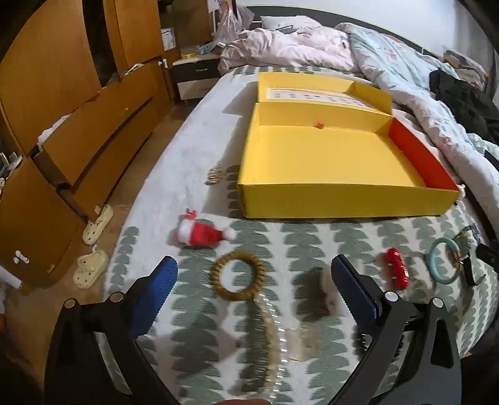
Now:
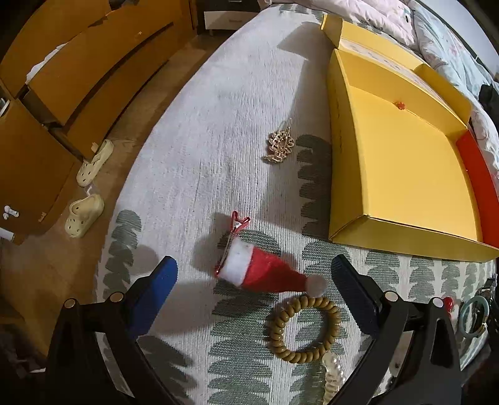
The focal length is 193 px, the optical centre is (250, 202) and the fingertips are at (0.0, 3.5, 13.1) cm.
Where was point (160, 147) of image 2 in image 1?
[149, 190]
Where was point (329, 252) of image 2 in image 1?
[247, 225]
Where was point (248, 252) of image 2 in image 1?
[190, 222]
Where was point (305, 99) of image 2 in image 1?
[235, 144]
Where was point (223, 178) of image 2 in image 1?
[184, 197]
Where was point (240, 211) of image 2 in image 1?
[191, 209]
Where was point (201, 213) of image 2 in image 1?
[172, 217]
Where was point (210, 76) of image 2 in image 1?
[178, 142]
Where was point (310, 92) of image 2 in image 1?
[239, 139]
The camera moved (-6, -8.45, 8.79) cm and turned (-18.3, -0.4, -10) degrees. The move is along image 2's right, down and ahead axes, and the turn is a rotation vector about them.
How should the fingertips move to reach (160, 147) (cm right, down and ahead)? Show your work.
Same point in image 1: (149, 190)
Lens distortion: large, but it has little effect on this depth
Corrected for the turn = (149, 190) rotated by (18.3, 0.4, 10) degrees = (151, 105)
Shift in y = 105 - 147 = -42 px
Pixels from centre = 105 - 202 = -97 px
Depth = (focal length * move down - pixels from centre * move ahead) / shift = (193 * (-8.45) - (-97) * 8.79) / (-42) = (-1630.85 - (-852.63)) / (-42) = -778.22 / (-42) = 18.5 cm
Right of the camera ≈ -9.7 cm
Down from the camera ≈ -6.0 cm
Offset = (right, down, depth) - fingertips = (-9.7, -6.0, 18.5) - (0.0, 3.5, 13.1) = (-9.7, -9.5, 5.4) cm
If I closed now, would that point be between the fingertips? no
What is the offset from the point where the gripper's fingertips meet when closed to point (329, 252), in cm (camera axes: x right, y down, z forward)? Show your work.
Same point in image 1: (247, 225)
Lens distortion: small
Corrected for the turn = (247, 225) rotated by (18.3, 0.4, 10) degrees = (250, 162)
Shift in y = 162 - 252 = -90 px
Pixels from centre = 162 - 202 = -40 px
Depth = (focal length * move down - pixels from centre * move ahead) / shift = (193 * (-8.45) - (-40) * 8.79) / (-90) = (-1630.85 - (-351.6)) / (-90) = -1279.25 / (-90) = 14.2 cm
Right of the camera ≈ 6.3 cm
Down from the camera ≈ 4.0 cm
Offset = (right, down, depth) - fingertips = (6.3, 4.0, 14.2) - (0.0, 3.5, 13.1) = (6.3, 0.5, 1.1) cm
If I closed now, would that point be between the fingertips? no
